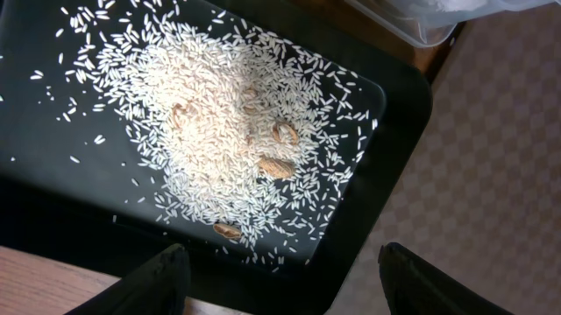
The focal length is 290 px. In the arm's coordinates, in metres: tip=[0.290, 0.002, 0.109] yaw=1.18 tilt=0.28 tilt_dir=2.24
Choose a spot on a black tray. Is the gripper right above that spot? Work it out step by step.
Black tray: at (57, 227)
Going straight down, the gripper lands at: (259, 172)
Offset right in the picture ≈ -0.132 m
Offset up in the picture ≈ -0.031 m
Picture right, in the arm's axes = (cos(yaw), sin(yaw)) = (cos(1.18), sin(1.18)) = (0.381, 0.925)
Picture up, in the arm's axes = (-sin(yaw), cos(yaw)) = (-0.925, 0.381)
Move = offset right · picture right + offset up · picture up = -0.132 · (0.381, 0.925) + (-0.031) · (-0.925, 0.381) = (-0.022, -0.134) m
New position = tip + move = (0.290, 0.002) + (-0.022, -0.134) = (0.268, -0.132) m
Length of the move = √((-0.022)² + (-0.134)²) = 0.136 m
Lined up (within 0.02 m)? 0.136 ≥ 0.02, so no
